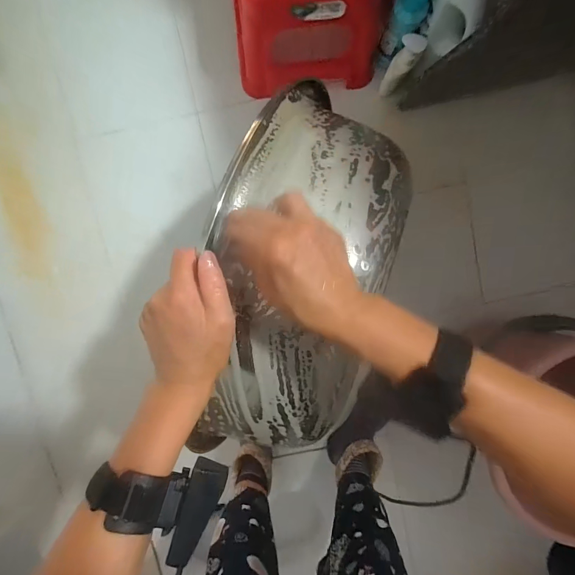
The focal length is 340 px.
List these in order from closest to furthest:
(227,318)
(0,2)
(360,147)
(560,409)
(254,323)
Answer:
(560,409)
(227,318)
(254,323)
(360,147)
(0,2)

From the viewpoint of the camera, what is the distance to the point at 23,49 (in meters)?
0.787

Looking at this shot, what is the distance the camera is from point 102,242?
876 millimetres

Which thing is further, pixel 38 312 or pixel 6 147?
pixel 38 312

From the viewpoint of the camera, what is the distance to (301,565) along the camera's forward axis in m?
1.006

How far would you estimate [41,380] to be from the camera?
874 mm

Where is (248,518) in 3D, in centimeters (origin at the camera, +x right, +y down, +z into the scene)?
(-7.1, 41.9, 61.9)

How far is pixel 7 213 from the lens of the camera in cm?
79.9

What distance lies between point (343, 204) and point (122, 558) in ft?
1.082

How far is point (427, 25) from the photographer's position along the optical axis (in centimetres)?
66.1

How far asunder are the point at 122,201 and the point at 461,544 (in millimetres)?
1317

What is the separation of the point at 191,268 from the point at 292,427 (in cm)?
21.4

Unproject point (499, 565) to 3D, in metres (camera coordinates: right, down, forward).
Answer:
(0.560, 0.736, 0.901)

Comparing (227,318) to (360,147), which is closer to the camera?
(227,318)

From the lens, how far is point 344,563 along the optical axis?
566 mm

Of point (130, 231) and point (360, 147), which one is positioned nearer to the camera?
point (360, 147)

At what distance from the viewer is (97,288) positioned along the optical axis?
0.887m

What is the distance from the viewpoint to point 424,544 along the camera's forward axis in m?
0.976

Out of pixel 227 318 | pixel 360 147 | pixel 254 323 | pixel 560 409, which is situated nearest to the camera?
pixel 560 409

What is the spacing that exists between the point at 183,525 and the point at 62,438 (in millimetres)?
826

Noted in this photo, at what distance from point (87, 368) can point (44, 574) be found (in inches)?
31.30

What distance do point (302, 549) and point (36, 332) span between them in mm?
970

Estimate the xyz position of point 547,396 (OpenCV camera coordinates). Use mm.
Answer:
(160, 67, 209)
